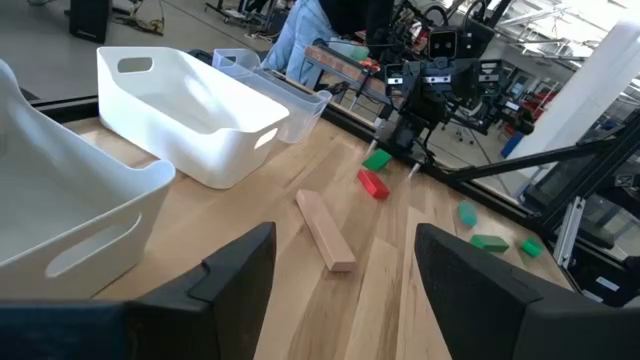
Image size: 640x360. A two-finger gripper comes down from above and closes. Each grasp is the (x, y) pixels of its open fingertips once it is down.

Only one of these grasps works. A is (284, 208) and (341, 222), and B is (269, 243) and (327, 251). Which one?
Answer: A

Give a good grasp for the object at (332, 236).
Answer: [[295, 227], [345, 235]]

